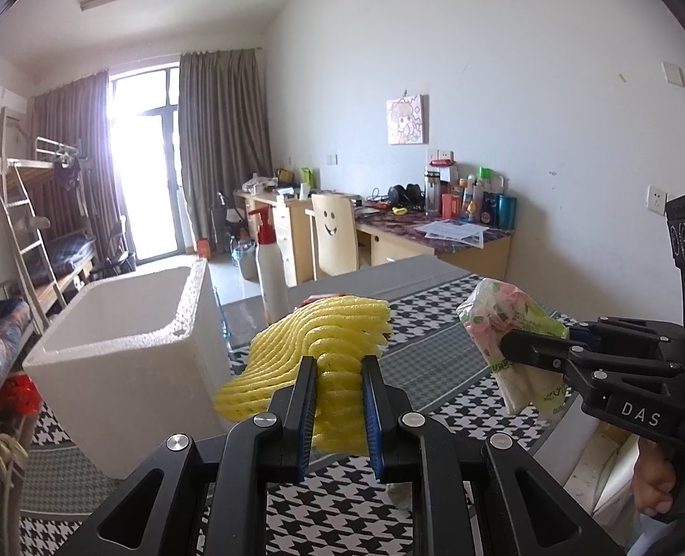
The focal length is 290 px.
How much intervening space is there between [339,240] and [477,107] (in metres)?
0.94

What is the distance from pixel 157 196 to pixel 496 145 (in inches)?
143.81

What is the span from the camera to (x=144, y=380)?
159mm

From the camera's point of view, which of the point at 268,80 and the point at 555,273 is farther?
the point at 268,80

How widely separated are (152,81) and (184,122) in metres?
0.87

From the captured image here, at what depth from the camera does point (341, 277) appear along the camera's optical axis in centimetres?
65.5

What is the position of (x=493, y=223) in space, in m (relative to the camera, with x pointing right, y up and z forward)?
(0.672, 0.249, 1.148)

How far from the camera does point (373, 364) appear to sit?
11.2 cm

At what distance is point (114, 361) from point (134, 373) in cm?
1.7

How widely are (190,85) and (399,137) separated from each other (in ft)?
9.67

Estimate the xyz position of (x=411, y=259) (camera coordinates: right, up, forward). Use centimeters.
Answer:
(18.4, 4.9, 75.7)

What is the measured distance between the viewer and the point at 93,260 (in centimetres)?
246.1

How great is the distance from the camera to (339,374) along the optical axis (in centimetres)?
11.0

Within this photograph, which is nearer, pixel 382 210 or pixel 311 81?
pixel 382 210

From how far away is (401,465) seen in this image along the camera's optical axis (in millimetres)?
65

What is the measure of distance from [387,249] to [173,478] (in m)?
1.07

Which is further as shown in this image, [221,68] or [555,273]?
[221,68]

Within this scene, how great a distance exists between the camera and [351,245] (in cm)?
124.4

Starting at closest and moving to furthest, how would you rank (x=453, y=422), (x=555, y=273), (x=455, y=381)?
(x=453, y=422) < (x=455, y=381) < (x=555, y=273)

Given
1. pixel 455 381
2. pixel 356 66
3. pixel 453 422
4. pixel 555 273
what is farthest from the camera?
pixel 356 66

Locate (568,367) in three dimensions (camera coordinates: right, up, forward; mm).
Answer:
(114, -43, 108)

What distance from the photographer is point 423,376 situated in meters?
0.35

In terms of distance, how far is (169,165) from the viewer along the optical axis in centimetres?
300.5
